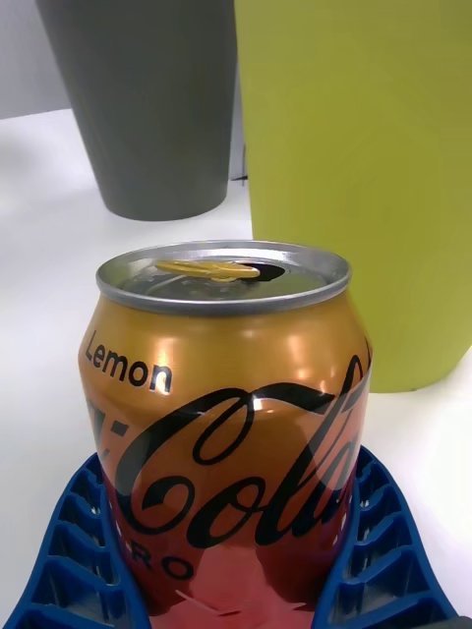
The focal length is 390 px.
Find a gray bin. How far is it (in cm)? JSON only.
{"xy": [152, 105], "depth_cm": 36.1}
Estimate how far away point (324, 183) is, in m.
0.172
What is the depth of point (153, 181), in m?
0.416
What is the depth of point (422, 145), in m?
0.142
